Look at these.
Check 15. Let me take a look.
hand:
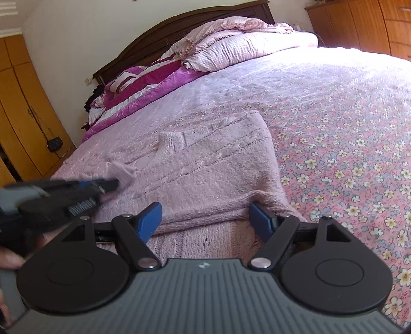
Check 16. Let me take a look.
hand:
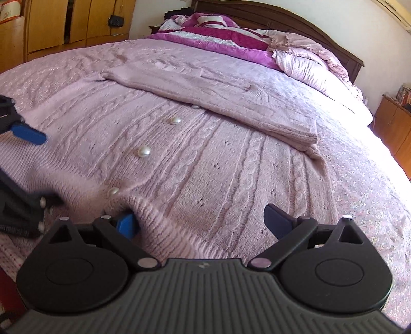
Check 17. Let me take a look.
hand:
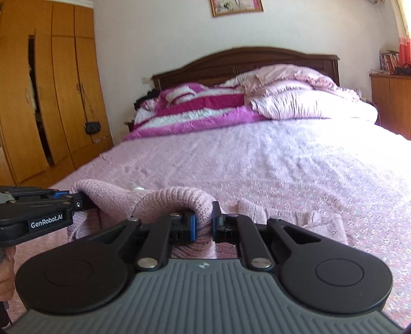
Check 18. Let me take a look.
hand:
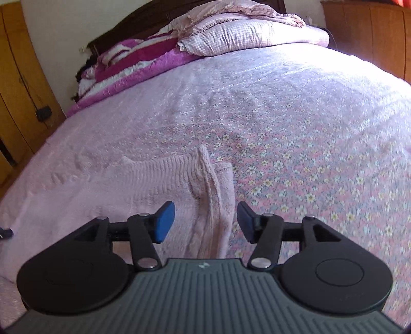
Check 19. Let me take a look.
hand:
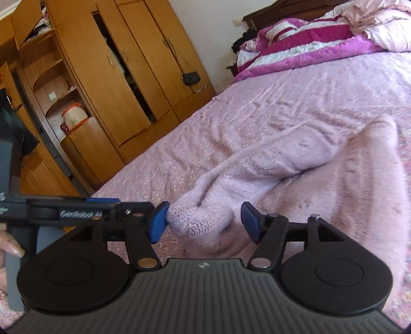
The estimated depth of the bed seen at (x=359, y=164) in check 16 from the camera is 36.2 centimetres.
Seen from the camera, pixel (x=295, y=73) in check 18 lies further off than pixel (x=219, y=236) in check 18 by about 32.5 centimetres.
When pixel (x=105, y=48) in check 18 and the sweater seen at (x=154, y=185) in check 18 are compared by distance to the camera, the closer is the sweater seen at (x=154, y=185) in check 18.
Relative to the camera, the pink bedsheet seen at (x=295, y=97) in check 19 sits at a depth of 52.8 centimetres.
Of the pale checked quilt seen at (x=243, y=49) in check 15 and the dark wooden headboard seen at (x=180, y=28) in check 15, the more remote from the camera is the dark wooden headboard.
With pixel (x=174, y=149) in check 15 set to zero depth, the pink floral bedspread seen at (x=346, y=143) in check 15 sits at -13.9 centimetres.
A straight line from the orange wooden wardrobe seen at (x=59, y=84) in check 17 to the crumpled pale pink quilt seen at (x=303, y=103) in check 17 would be 245.5 centimetres long.
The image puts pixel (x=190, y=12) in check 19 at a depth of 200.5 centimetres.
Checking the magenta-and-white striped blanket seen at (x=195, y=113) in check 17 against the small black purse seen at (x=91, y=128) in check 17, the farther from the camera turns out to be the small black purse.
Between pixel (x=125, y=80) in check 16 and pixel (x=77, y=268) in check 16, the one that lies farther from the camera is pixel (x=125, y=80) in check 16.
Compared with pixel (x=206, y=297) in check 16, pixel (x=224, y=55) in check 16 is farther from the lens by 104.9 centimetres.
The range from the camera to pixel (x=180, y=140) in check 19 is 64.6 centimetres.
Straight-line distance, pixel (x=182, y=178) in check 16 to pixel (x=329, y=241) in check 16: 15.8 centimetres.
